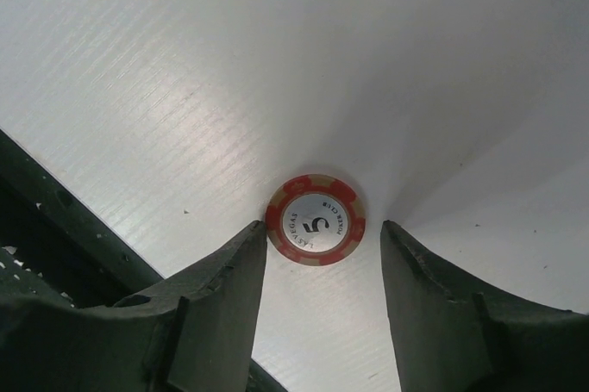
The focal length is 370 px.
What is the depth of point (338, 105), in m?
0.133
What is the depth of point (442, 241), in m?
0.153
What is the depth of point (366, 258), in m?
0.157
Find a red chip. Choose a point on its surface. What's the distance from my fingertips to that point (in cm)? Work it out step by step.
Where the fingertips would meet: pixel (323, 227), depth: about 14.9 cm
Red chip: pixel (315, 211), depth: about 14.8 cm
Ahead = object depth - fingertip depth = 14.8 - 14.9 = -0.1 cm
Right of the fingertips: about -0.3 cm
Down from the fingertips: about -0.7 cm
Total distance = sqrt(ahead^2 + right^2 + down^2) = sqrt((-0.1)^2 + (-0.3)^2 + (-0.7)^2) = 0.8 cm
